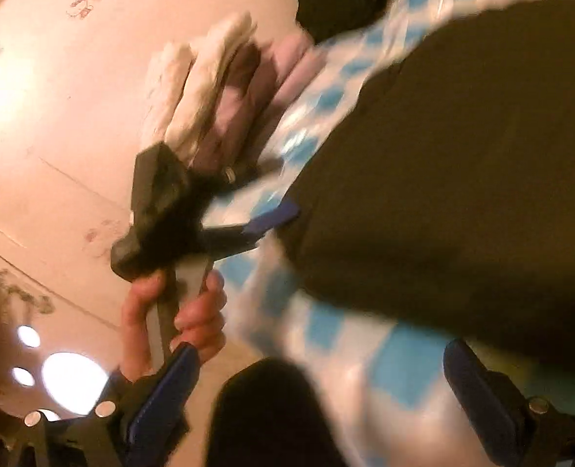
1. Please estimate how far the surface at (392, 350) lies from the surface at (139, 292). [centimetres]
About 22.1 centimetres.
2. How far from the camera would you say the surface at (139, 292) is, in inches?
It's about 9.8 inches away.
